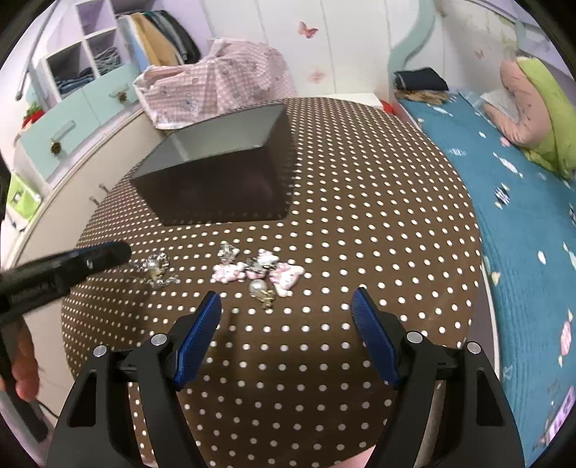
[request] What's the distance to the point at (369,74) from the camera position?
A. 1.12 metres B. 3.29 metres C. 1.92 metres D. 0.65 metres
[reply] A
[request] Let me know how far beyond the point at (302,349) the point at (286,77) sits along the viewing direction.
A. 1.89 metres B. 1.00 metres
[reply] B
[request] The point at (387,62) — depth?
A. 4.40 metres B. 1.00 metres C. 0.48 metres D. 2.10 metres
[reply] B
[request] Based on this photo, what's the distance between the point at (171,264) and the point at (387,62)?
A. 9.41 metres B. 5.26 metres C. 1.65 metres D. 2.94 metres
[reply] C
[request] So how far away from us is the point at (171,264) in this picture?
A. 0.18 metres B. 0.71 metres C. 0.09 metres D. 0.36 metres
[reply] A
